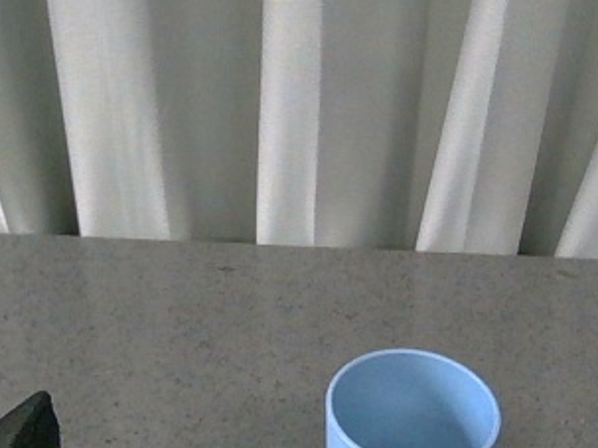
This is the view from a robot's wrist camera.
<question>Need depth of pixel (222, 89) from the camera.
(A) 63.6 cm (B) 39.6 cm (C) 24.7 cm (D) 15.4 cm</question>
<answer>A</answer>
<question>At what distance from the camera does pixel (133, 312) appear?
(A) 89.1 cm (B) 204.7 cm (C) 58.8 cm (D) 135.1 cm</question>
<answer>C</answer>
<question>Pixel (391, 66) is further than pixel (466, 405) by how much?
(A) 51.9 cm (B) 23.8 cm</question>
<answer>B</answer>
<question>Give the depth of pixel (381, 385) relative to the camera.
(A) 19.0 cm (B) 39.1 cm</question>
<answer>B</answer>
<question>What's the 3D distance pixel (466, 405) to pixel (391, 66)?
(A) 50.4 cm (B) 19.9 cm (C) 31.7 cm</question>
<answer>C</answer>
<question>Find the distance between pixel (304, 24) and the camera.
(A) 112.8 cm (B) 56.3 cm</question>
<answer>B</answer>
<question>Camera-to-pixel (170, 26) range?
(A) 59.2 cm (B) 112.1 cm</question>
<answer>A</answer>
